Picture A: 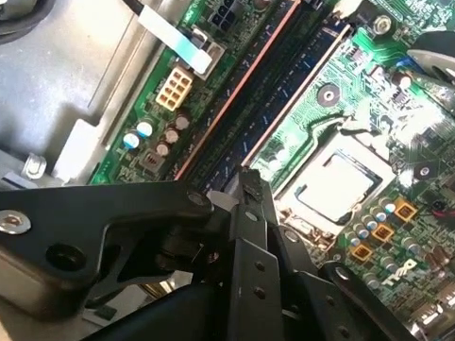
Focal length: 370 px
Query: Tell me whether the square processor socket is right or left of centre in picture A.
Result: right
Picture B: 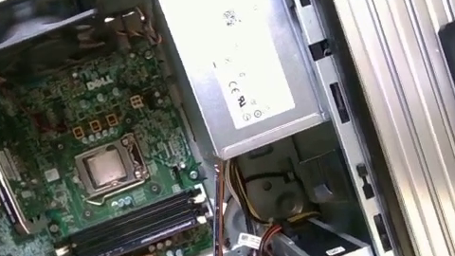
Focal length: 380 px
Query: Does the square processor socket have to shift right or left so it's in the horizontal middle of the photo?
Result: right
